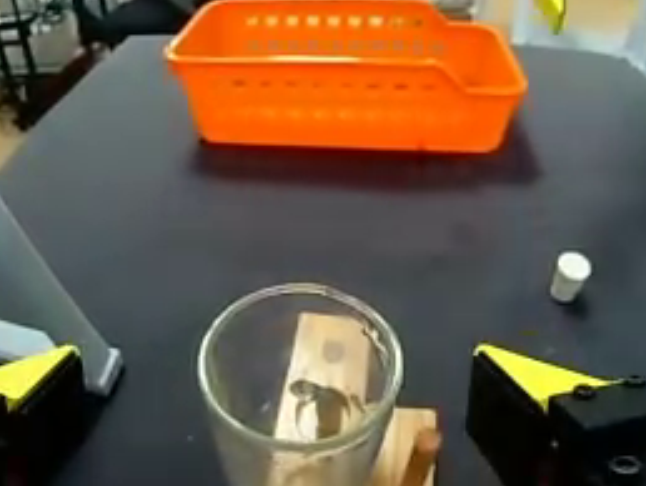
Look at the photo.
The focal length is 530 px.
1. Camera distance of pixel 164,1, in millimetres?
1429 millimetres
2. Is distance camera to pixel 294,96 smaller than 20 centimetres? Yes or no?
No
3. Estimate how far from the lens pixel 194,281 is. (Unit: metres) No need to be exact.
0.34 metres
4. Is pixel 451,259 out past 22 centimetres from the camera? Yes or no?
Yes
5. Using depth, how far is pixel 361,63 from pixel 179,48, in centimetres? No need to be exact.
16 centimetres
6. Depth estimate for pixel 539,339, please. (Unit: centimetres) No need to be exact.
30 centimetres
